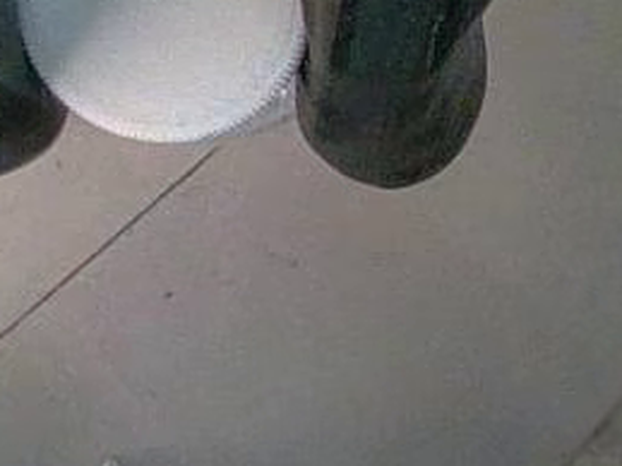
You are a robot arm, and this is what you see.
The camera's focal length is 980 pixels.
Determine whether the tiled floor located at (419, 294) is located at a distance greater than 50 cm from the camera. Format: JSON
{"answer": true}
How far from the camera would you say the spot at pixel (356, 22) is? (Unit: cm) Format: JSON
{"answer_cm": 7.3}
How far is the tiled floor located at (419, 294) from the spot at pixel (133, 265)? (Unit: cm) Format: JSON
{"answer_cm": 19.9}
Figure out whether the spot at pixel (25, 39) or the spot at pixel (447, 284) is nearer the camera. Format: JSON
{"answer": "spot at pixel (25, 39)"}
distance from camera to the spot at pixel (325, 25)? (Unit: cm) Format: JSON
{"answer_cm": 7.7}
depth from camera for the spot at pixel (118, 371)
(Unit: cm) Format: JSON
{"answer_cm": 65.7}
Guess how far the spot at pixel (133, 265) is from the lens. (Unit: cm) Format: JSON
{"answer_cm": 65.7}
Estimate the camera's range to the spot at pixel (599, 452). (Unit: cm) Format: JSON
{"answer_cm": 71.6}
